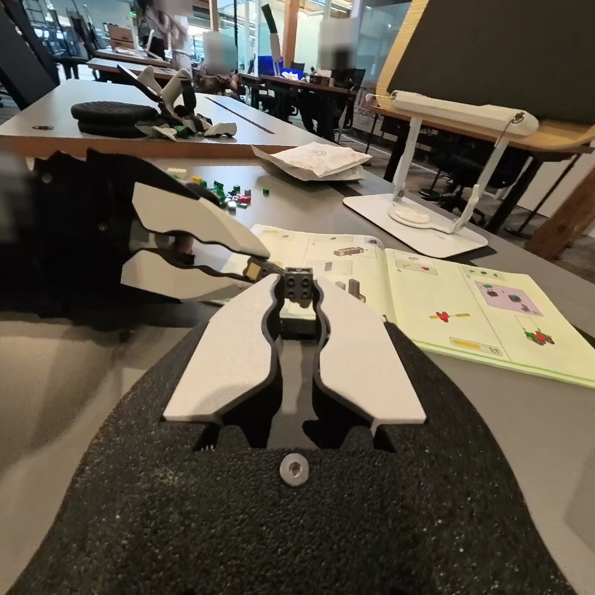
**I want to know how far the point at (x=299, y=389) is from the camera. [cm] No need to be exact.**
It's about 18 centimetres away.

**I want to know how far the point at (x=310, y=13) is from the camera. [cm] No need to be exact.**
It's about 453 centimetres away.

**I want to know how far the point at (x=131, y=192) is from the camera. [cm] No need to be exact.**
It's about 16 centimetres away.

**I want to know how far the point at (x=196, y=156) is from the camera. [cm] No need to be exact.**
It's about 58 centimetres away.

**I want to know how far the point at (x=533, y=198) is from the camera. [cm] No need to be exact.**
It's about 288 centimetres away.

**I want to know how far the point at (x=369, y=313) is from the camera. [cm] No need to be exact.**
It's about 10 centimetres away.

